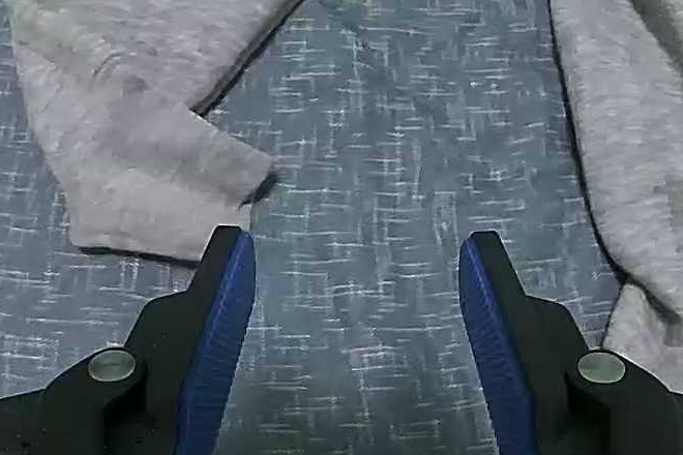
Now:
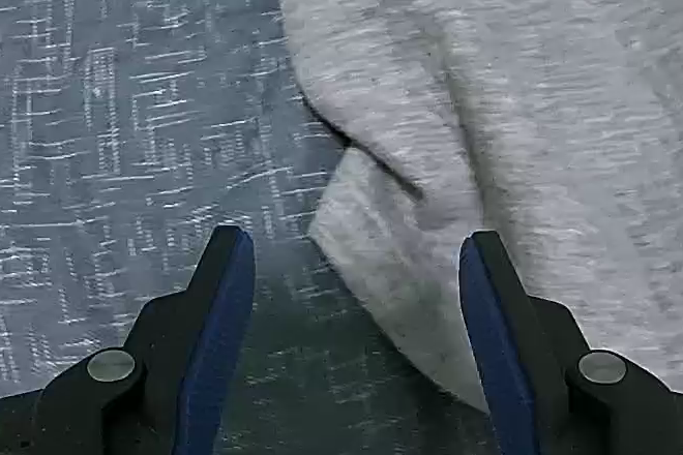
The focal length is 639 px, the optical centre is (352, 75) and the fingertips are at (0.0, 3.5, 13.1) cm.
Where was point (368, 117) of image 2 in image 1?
[652, 264]
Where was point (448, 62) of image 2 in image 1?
out of view
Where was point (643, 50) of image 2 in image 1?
out of view
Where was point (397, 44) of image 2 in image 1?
[672, 213]
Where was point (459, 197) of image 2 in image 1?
out of view
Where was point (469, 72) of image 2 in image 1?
out of view
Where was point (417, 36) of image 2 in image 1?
out of view
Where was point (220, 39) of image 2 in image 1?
[536, 194]
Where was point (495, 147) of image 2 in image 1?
out of view
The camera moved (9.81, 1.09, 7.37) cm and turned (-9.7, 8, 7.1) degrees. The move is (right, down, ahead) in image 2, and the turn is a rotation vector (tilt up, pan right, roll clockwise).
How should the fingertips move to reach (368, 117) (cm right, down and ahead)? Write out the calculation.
In image 1: (652, 264)
Lens distortion: too large to triangulate
Depth by eye ≈ 21.1 cm
Right of the camera = (x − centre x) × depth ÷ focal length = (368 − 352) × 21.1 ÷ 639 = 0.5 cm
Down from the camera = (y − centre y) × depth ÷ focal length = (117 − 75) × 21.1 ÷ 639 = 1.4 cm
From the fingertips = (right, down, depth) − fingertips = (0.5, 1.4, 21.1) − (0.0, 3.5, 13.1) = (0.5, -2.1, 8.0) cm
Is that point where the fingertips would close? no
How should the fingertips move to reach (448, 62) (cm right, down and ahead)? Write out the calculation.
In image 1: out of view, so can't triangulate
Depth by eye ≈ 20.6 cm
Right of the camera = (x − centre x) × depth ÷ focal length = (448 − 352) × 20.6 ÷ 639 = 3.1 cm
Down from the camera = (y − centre y) × depth ÷ focal length = (62 − 75) × 20.6 ÷ 639 = -0.4 cm
From the fingertips = (right, down, depth) − fingertips = (3.1, -0.4, 20.6) − (0.0, 3.5, 13.1) = (3.1, -3.9, 7.5) cm
Is that point where the fingertips would close? no
